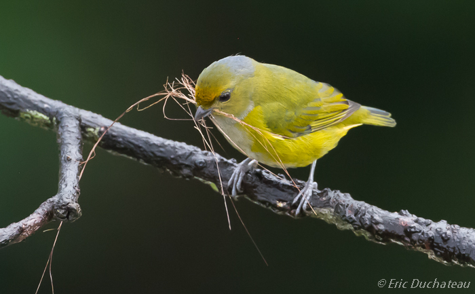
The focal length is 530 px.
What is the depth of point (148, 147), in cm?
26.5
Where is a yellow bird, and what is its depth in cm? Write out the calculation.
Pixel: (277, 115)
Edges: (196, 92), (394, 125)
Size in pixels = sqrt((394 - 196)^2 + (125 - 92)^2) = 201 px
Physical size ≈ 9.0 cm
Distance from the camera = focal length * physical size / size in pixels = 530 * 9.0 / 201 = 23.7 cm
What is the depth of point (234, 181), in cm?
25.7
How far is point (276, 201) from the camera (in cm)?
25.0
